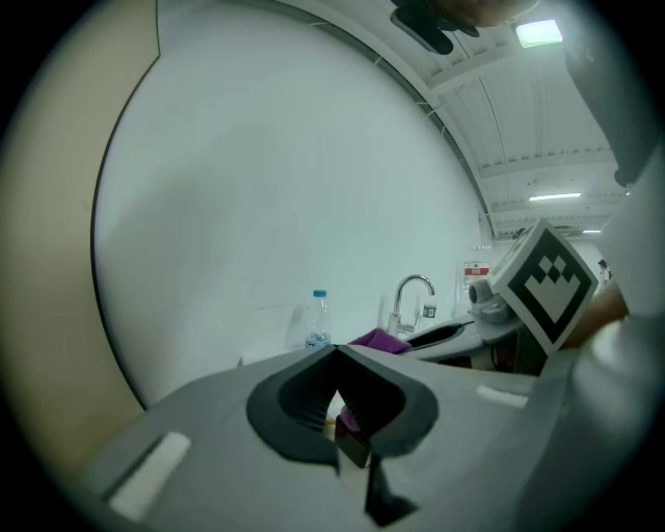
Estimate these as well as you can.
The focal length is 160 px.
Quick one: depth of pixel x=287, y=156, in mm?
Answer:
383
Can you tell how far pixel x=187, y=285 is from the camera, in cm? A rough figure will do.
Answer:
26
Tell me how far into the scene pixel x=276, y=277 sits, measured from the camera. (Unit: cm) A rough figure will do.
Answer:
37
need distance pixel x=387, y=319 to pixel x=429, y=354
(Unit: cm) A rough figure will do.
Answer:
55
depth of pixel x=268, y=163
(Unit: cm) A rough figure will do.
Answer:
35
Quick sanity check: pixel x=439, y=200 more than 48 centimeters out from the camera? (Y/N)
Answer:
Y
